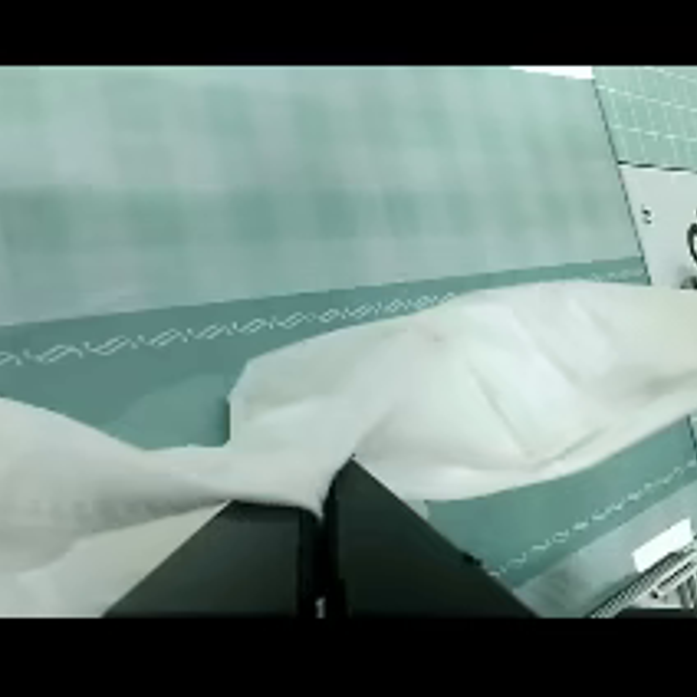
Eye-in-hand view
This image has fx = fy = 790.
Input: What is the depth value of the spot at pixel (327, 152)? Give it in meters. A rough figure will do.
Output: 0.63 m
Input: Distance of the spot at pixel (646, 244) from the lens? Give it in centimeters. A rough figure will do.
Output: 95 cm
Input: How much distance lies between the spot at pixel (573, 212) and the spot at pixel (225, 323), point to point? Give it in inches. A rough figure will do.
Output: 19 in
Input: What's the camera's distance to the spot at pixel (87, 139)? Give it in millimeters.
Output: 488 mm
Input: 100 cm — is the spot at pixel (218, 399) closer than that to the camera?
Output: yes
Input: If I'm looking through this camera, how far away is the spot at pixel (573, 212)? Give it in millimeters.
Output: 856 mm
